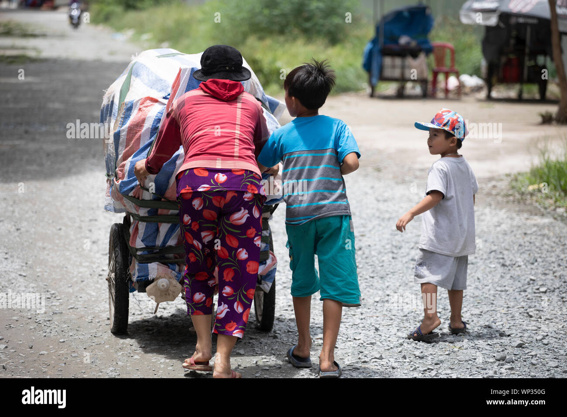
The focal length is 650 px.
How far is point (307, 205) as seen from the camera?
3264 millimetres

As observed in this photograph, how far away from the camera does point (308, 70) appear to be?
329 centimetres

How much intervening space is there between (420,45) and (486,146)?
6599 mm

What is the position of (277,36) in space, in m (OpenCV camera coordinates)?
(-0.20, -5.48, 20.77)

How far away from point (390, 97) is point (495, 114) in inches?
145

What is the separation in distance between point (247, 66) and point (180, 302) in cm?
183

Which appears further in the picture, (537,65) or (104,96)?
(537,65)

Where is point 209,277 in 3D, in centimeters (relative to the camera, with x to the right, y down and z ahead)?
(-38, 35, 330)

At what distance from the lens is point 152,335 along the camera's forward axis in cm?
404

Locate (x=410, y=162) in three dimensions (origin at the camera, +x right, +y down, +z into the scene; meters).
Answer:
(1.81, -0.66, 9.30)

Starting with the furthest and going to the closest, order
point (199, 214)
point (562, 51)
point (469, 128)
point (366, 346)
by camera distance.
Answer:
point (562, 51), point (469, 128), point (366, 346), point (199, 214)

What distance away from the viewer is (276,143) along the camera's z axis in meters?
3.34

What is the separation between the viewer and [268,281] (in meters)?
3.77

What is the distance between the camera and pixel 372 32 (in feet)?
75.2

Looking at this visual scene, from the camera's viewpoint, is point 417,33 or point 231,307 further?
point 417,33

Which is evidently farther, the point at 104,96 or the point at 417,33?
the point at 417,33

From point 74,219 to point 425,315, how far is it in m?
3.95

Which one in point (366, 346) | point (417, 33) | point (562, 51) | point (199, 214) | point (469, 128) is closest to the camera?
point (199, 214)

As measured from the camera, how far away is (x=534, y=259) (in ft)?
17.9

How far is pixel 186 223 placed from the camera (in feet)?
10.3

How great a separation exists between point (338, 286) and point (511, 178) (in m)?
5.56

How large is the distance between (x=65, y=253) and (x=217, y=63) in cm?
298
